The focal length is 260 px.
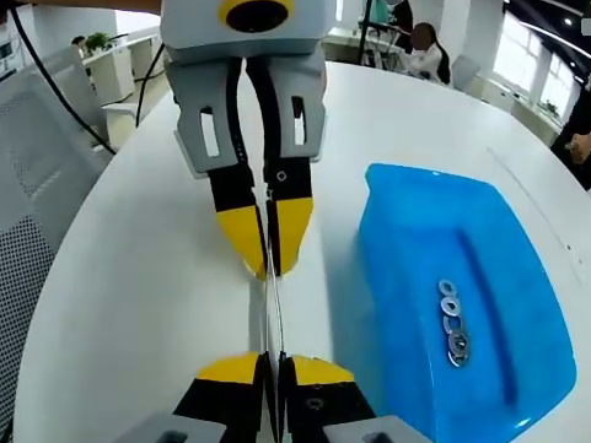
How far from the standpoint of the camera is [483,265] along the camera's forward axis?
0.554 feet

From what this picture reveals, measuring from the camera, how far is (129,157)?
0.243 meters

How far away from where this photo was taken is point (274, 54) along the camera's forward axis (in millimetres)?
114

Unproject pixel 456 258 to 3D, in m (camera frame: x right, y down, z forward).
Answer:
(0.129, 0.027, 0.177)

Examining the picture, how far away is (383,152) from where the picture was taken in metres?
0.281

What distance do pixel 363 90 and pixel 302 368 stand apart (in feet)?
1.694

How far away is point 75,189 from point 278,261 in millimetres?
233

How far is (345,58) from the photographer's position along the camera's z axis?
1.871 m

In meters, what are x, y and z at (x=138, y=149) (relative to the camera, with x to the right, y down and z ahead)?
(-0.182, -0.089, 0.256)

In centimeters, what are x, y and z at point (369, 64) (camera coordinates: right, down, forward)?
(65.7, -137.0, 189.8)

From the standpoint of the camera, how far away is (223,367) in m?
0.085

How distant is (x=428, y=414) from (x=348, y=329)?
0.072m

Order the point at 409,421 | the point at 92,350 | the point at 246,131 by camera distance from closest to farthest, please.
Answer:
1. the point at 409,421
2. the point at 92,350
3. the point at 246,131

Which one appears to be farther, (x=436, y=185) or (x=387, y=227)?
(x=436, y=185)

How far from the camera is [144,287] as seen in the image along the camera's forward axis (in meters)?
0.140

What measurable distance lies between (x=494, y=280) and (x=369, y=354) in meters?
0.121

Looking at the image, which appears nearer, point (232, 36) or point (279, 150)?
point (232, 36)

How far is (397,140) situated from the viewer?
311 mm

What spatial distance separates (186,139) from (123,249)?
0.335 feet

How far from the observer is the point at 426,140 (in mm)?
328

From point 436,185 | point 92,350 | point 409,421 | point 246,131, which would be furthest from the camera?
point 246,131

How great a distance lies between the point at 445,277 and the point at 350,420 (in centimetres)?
14.3

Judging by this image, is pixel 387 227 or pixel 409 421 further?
pixel 387 227
